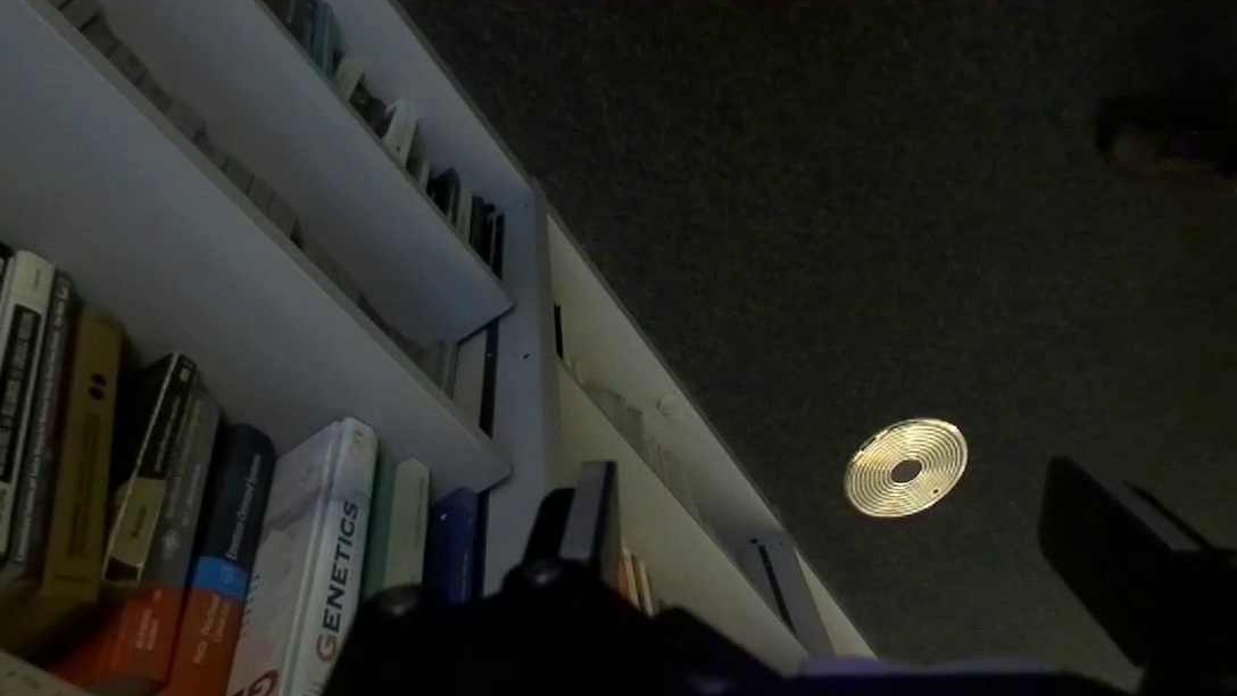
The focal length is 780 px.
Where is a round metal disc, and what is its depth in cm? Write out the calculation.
Pixel: (905, 467)
Edge pixels: (848, 497), (964, 439)
Apparent span = sqrt((964 - 848)^2 + (497 - 439)^2) = 130 px
Real span ≈ 31.5 cm
Depth = focal length * real span / apparent span = 780 * 31.5 / 130 = 189.0 cm
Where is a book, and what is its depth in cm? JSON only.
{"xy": [309, 555], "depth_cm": 54.1}
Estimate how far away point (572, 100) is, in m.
1.309
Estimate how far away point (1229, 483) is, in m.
2.171
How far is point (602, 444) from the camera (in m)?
1.110
